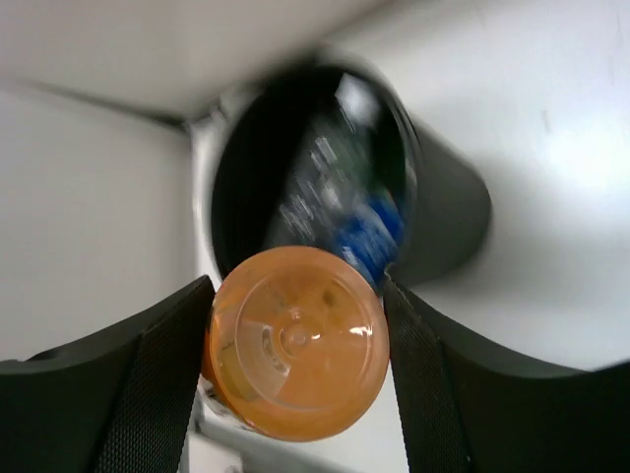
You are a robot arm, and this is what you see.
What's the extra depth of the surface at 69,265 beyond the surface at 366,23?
approx. 6.1 inches

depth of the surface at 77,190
approx. 29.7 inches

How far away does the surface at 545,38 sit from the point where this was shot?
approx. 16.8 inches

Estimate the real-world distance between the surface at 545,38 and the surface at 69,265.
approx. 33.1 inches

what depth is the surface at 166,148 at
approx. 35.7 inches

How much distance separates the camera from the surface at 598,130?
approx. 15.5 inches

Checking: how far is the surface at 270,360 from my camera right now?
approx. 4.1 inches

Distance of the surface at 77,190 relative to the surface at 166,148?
approx. 9.0 inches

